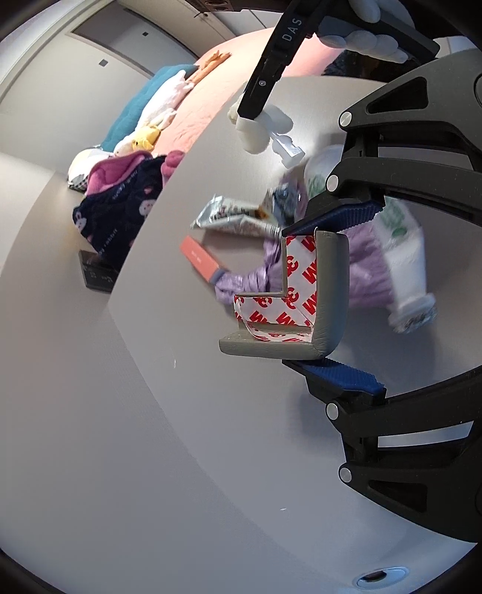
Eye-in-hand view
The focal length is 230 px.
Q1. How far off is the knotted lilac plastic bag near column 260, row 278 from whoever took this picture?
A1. 17.3 centimetres.

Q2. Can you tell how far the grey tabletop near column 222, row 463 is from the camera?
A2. 18.4 centimetres.

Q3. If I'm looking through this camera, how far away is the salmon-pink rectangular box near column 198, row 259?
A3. 21.9 centimetres.

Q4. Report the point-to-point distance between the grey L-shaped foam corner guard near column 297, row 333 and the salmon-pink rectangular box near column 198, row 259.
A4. 14.6 centimetres.

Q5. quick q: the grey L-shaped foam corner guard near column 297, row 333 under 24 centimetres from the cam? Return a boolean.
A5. True

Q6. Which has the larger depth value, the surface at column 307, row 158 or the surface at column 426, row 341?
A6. The surface at column 307, row 158.

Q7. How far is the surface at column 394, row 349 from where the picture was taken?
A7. 12.6 centimetres.

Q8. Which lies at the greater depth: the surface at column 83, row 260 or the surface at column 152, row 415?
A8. The surface at column 83, row 260.

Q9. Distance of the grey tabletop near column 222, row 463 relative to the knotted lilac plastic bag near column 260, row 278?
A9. 18.4 centimetres.

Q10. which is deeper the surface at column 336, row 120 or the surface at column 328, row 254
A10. The surface at column 336, row 120.

